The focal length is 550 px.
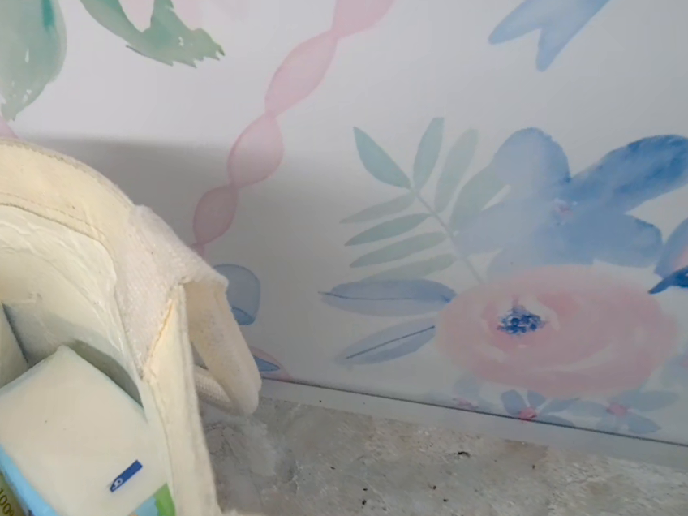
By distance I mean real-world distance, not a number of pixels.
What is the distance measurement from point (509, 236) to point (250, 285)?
0.174 m

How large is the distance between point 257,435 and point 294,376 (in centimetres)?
6.3

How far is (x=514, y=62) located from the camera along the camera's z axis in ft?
1.026

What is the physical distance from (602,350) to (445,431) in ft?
0.387

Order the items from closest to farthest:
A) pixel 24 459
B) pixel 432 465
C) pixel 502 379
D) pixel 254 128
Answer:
pixel 24 459, pixel 254 128, pixel 432 465, pixel 502 379

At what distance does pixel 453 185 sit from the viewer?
35.5 cm

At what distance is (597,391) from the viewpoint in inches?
18.15

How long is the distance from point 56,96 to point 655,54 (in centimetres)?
31.5

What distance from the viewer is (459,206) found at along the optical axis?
1.192 ft

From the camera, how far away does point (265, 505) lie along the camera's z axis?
1.286ft

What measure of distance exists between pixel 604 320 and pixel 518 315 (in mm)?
52

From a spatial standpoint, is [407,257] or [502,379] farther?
[502,379]

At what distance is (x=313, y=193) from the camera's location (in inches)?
14.18

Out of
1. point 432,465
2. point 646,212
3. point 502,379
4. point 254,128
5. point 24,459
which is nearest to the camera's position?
point 24,459

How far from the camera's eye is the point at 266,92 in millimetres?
321

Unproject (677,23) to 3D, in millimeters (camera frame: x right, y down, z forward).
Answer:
(139, -93, 302)

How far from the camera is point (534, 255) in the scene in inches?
15.14

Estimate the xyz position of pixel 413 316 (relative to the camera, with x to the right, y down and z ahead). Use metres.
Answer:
(0.045, 0.042, 0.423)

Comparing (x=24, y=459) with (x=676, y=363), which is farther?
(x=676, y=363)

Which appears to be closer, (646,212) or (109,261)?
(109,261)

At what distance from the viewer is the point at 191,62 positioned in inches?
12.25

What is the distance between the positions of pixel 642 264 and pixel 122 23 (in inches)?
13.05

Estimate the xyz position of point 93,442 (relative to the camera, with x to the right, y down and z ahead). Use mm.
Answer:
(-89, 61, 174)
